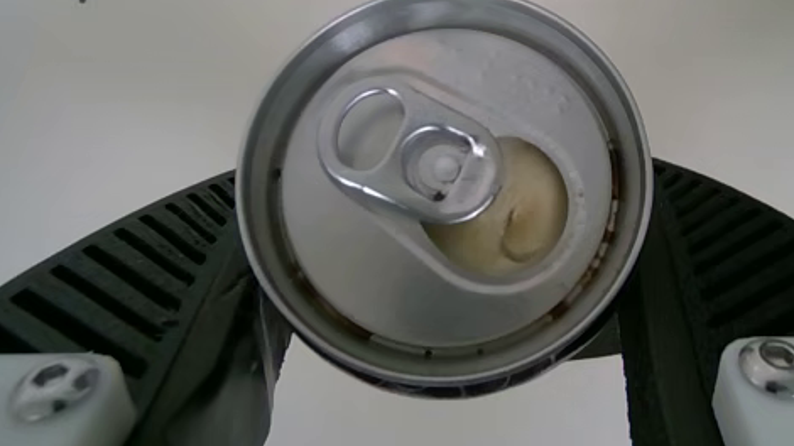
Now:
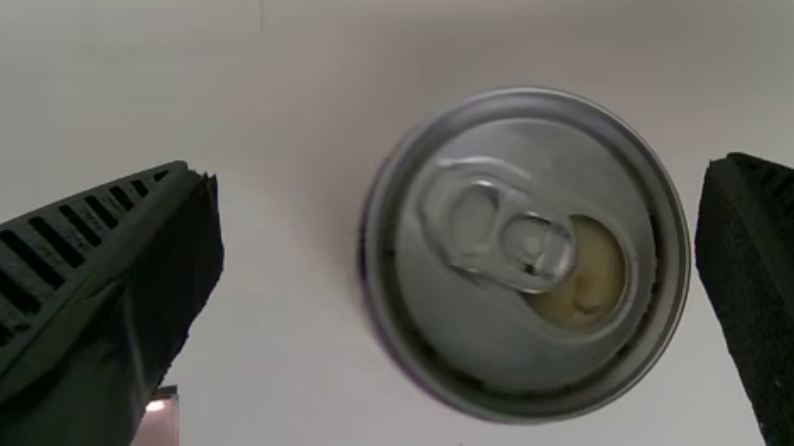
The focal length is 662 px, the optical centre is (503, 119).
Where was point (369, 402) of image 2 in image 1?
hidden
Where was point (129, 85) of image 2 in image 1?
hidden
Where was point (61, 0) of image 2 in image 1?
out of view
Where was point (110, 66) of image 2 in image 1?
hidden
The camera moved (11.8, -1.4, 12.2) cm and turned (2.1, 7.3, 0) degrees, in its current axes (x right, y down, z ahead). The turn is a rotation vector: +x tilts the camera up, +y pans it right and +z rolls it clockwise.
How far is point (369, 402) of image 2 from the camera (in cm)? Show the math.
Match in image 1: hidden, so can't triangulate
Estimated depth ≈ 23.9 cm
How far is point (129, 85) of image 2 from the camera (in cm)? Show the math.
Match in image 1: hidden, so can't triangulate
Estimated depth ≈ 24.8 cm
